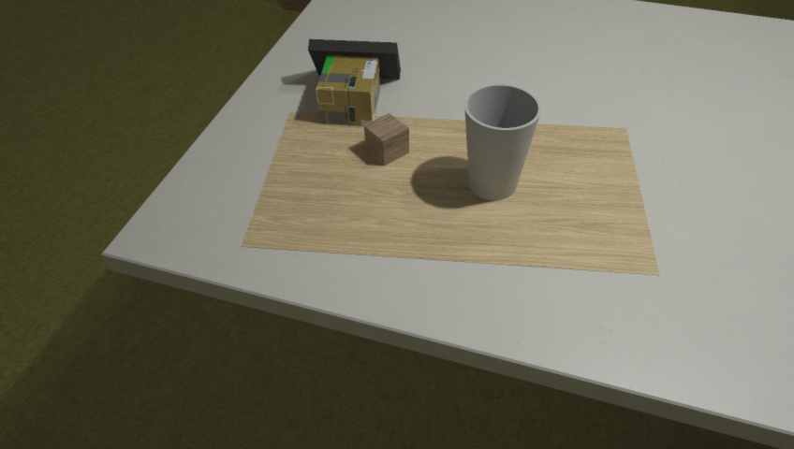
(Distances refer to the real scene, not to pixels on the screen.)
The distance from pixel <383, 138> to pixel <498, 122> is 13.1 centimetres.
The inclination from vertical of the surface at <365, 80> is 90 degrees.
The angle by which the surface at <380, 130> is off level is 1 degree.
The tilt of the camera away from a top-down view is 43 degrees.
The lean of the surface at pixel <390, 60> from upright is 30 degrees.
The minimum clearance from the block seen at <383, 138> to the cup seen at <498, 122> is 7.9 centimetres.
